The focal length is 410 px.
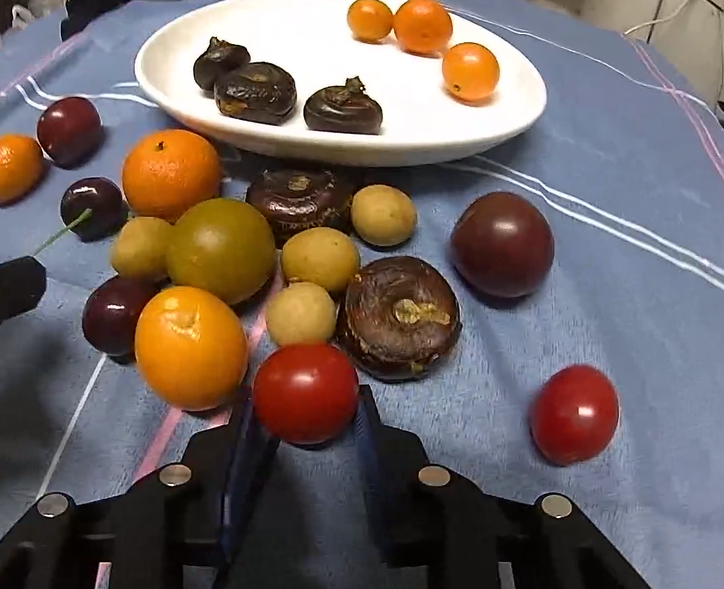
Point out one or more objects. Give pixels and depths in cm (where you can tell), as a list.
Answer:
- pale yellow longan [301,313]: 12.4 cm
- dark brown water chestnut [401,316]
- white oval plate [505,118]
- red cherry tomato [305,393]: 10.4 cm
- blue tablecloth [639,306]: 16.7 cm
- small orange [191,348]: 10.0 cm

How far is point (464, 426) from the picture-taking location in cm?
12.8

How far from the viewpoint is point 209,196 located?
16.0 cm

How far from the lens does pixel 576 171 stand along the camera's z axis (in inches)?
8.75

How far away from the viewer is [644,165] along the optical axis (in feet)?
0.800

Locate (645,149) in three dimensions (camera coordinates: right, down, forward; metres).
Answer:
(0.232, -0.113, 0.259)

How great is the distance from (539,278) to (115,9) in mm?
539

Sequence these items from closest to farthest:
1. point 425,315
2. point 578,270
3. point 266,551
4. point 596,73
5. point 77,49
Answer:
1. point 266,551
2. point 425,315
3. point 578,270
4. point 77,49
5. point 596,73

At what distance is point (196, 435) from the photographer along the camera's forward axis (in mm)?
91

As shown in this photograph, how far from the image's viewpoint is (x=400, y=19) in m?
0.256

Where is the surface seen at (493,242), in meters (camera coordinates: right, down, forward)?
(0.046, -0.018, 0.139)

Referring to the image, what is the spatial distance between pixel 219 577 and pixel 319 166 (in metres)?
0.155

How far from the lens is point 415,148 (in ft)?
0.506

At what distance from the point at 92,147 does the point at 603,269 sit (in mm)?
282

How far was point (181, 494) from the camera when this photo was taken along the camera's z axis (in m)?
0.069

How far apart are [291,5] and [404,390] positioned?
32.0cm

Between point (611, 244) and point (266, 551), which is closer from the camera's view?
point (266, 551)
